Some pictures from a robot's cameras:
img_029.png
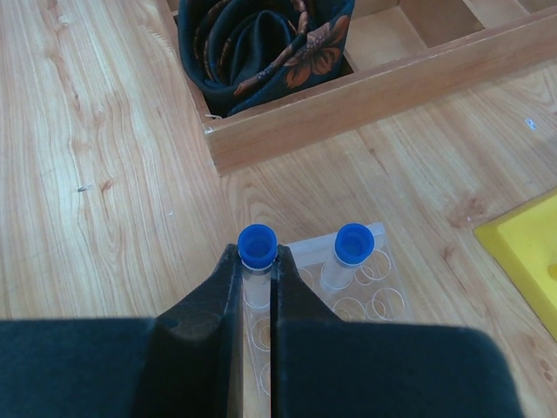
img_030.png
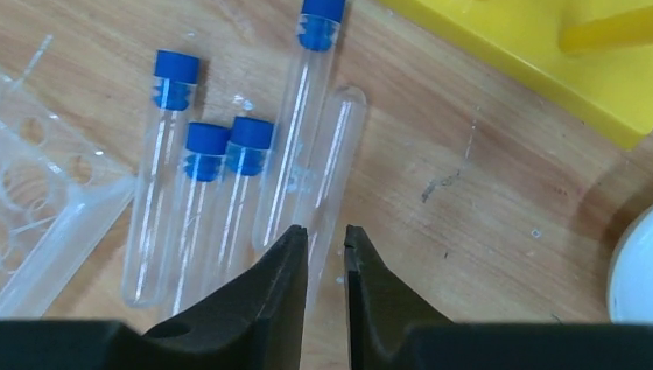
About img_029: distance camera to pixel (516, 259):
7.8 in.
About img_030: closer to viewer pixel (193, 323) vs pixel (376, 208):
Pixel (193, 323).
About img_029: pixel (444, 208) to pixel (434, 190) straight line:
0.5 in.
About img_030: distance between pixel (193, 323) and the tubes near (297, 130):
3.7 in.
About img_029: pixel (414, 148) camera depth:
9.4 in.
